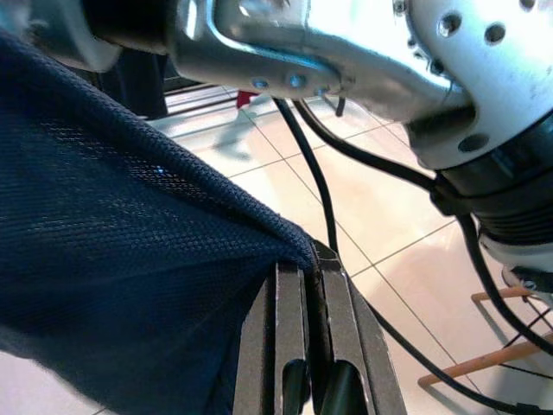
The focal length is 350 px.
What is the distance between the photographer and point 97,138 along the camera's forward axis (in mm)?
83

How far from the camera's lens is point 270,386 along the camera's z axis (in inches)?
2.38

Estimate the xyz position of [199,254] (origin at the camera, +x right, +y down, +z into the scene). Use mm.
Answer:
(-21, 13, 90)

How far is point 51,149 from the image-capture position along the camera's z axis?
93mm

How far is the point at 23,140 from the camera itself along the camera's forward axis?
3.74 inches

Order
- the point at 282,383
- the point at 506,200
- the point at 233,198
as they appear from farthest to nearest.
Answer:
the point at 506,200, the point at 233,198, the point at 282,383

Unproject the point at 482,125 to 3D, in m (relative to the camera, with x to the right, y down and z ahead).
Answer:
(0.066, -0.026, 0.113)

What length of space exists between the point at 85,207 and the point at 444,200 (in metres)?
0.138

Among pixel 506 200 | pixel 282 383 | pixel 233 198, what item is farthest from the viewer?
pixel 506 200

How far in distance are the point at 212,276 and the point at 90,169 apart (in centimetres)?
4.6

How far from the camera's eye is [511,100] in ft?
0.352

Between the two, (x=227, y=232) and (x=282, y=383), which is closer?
(x=282, y=383)

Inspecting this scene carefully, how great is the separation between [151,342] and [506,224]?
0.144 meters

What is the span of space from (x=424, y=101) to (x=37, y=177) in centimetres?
12.1

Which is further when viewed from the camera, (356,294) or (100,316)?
(100,316)

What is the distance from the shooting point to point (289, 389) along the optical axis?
2.41 inches

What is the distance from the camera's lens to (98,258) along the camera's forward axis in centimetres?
10.6

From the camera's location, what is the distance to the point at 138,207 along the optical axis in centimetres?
9.0

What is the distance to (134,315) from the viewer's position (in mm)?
109

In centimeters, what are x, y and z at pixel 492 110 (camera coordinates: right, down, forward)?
(6.7, -3.0, 11.0)

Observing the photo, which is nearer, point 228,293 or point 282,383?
point 282,383
